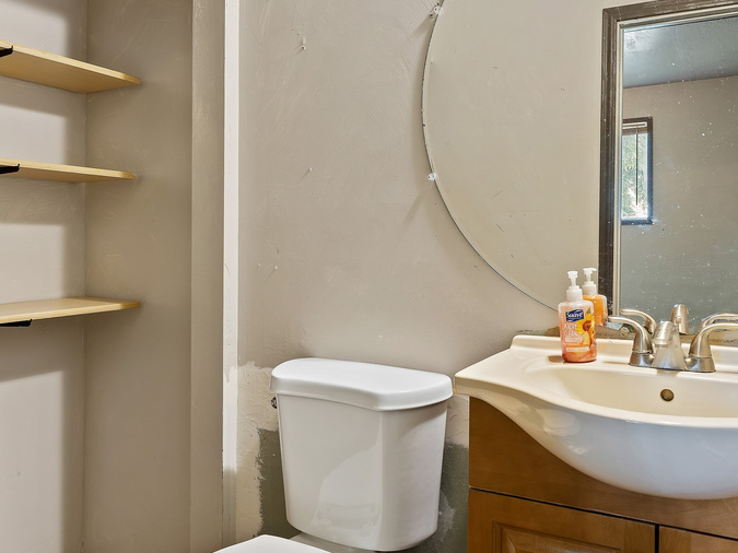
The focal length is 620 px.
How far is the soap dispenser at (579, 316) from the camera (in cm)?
114.6
